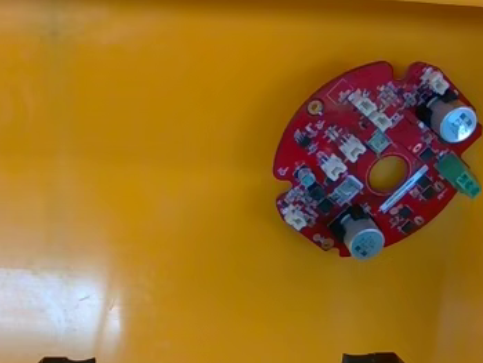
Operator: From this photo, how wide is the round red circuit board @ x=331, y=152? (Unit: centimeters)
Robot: 9.0 centimeters.
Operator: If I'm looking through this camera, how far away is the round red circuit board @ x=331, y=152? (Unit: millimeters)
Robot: 228 millimeters.
